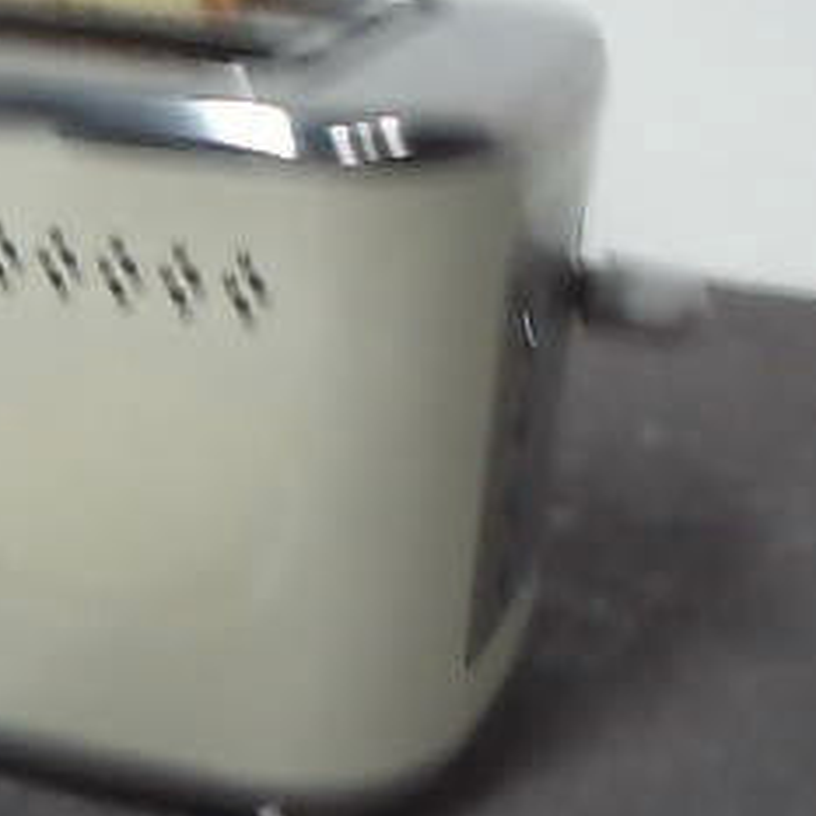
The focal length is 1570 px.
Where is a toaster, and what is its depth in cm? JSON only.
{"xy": [61, 386], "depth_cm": 33.2}
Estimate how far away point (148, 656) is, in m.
0.362
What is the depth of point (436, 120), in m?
0.299
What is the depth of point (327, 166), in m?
0.295
